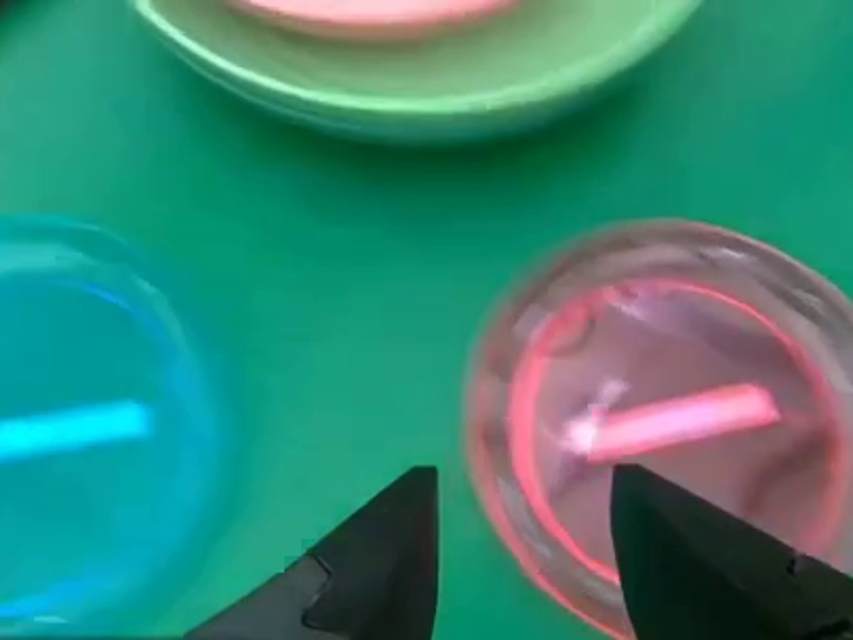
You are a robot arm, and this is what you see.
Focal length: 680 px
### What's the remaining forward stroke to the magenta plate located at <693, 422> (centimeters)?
13.3 cm

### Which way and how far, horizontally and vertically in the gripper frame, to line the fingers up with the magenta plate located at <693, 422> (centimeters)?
right 7.6 cm; down 4.2 cm

